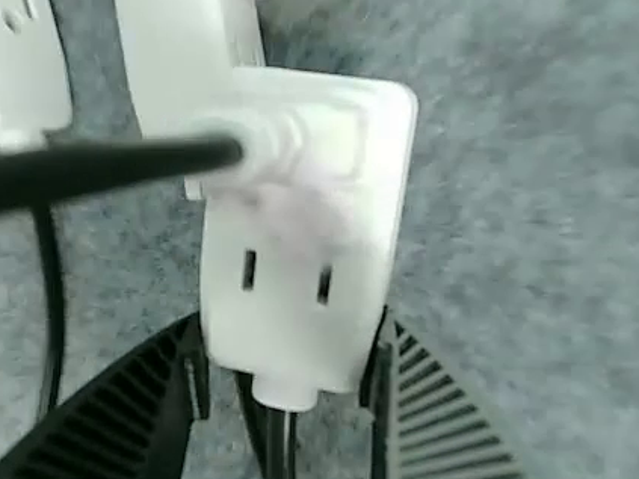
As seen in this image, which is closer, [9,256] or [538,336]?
[538,336]

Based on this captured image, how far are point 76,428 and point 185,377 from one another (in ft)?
0.08

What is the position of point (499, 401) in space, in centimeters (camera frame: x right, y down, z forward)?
(3.4, 3.0, 13.3)

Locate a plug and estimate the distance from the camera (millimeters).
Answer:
[310,138], 105 millimeters

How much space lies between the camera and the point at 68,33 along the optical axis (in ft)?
0.53

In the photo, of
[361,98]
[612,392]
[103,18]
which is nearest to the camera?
[361,98]

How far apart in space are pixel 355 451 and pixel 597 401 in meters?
0.05

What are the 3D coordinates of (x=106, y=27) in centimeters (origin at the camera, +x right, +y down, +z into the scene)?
(-5.1, -5.0, 15.9)

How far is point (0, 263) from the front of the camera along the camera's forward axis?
0.17 metres

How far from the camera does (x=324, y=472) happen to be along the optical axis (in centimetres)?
14.7

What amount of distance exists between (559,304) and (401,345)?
3.3 centimetres

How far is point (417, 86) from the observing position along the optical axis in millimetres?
135

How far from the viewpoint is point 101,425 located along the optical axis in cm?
9.6

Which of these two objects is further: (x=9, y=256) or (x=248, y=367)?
(x=9, y=256)

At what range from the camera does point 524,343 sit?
0.430 feet

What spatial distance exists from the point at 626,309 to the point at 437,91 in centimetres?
5.2

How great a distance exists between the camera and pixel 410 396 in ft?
0.34

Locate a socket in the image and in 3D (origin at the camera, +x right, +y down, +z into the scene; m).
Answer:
(295, 283), at (-0.004, 0.007, 0.116)

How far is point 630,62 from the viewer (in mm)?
124
